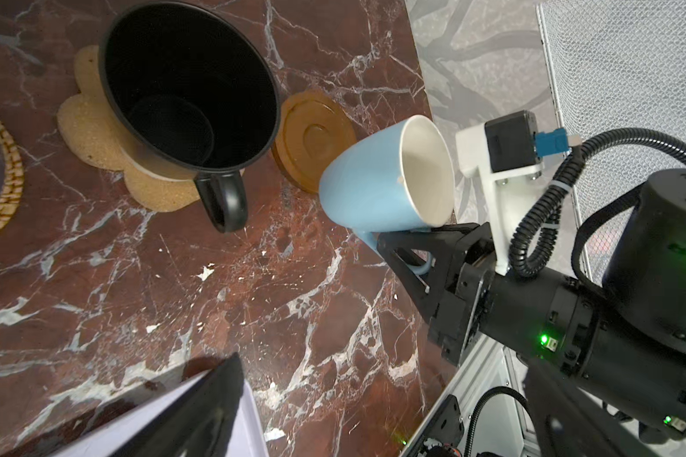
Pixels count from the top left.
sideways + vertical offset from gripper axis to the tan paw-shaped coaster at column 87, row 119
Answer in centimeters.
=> 20.4 centimeters left; 4.8 centimeters up
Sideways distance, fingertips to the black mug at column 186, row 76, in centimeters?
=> 14.2 centimeters left
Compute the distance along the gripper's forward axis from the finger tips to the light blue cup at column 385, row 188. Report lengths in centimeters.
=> around 13.3 centimeters
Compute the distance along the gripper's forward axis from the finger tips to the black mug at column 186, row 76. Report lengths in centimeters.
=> around 17.3 centimeters
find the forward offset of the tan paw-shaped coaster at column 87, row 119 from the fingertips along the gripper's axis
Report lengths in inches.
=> around 5.9 inches
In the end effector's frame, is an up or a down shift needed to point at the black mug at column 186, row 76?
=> up
